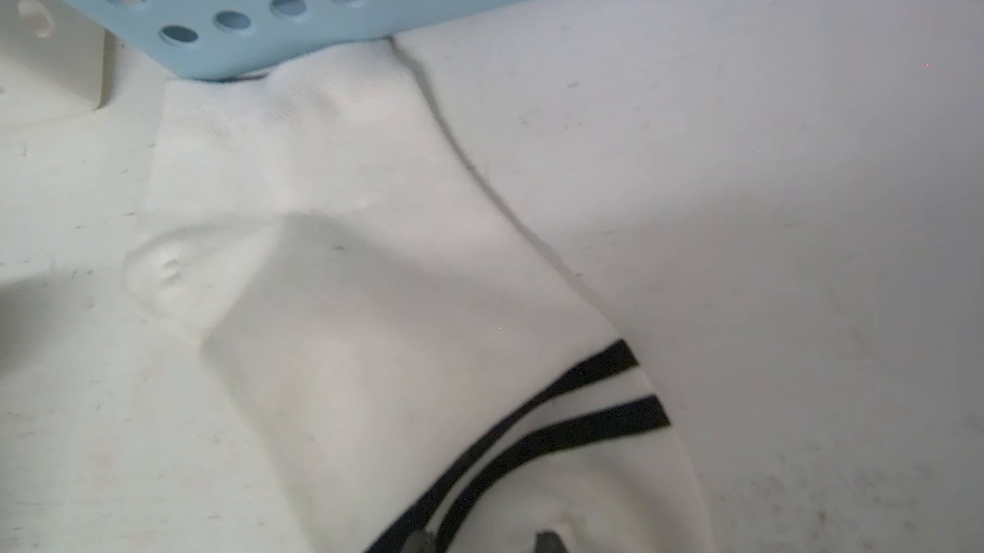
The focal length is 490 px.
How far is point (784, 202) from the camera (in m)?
0.112
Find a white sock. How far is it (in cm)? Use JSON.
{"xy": [315, 327], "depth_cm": 12.2}
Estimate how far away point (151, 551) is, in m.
0.126
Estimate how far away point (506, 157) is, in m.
0.123
